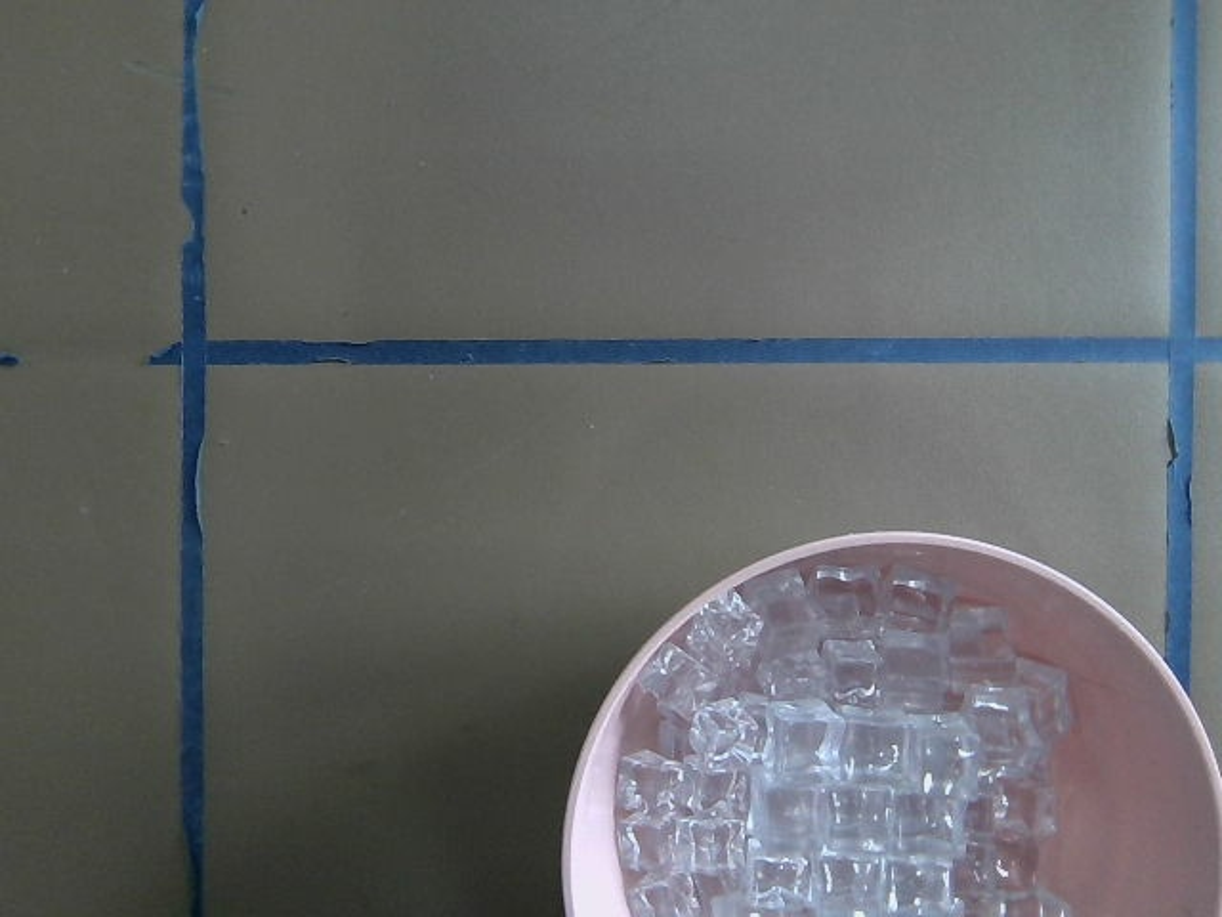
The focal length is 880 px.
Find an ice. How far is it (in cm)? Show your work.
Location: (854, 663)
Edges: (851, 640), (851, 703)
Size in pixels = 703 - 640 = 63 px
Real size ≈ 2.2 cm
Depth = focal length × real size / size in pixels = 880 × 2.2 / 63 = 30.7 cm
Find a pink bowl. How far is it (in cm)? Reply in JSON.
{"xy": [1135, 849], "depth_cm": 29.6}
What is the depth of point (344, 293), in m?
0.363
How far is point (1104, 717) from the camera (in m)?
0.301
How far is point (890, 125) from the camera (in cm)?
35.7
